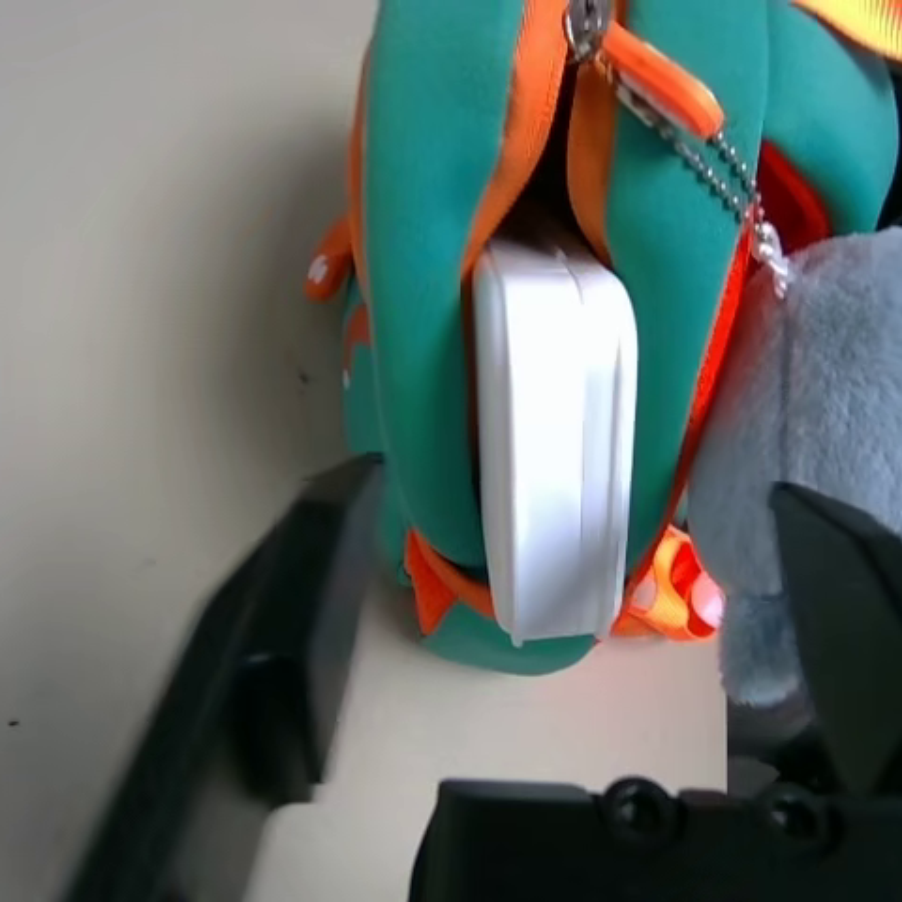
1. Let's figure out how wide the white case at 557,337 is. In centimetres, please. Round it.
3 centimetres
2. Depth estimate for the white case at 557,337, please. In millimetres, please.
142 millimetres
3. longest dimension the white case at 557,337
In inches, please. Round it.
4 inches
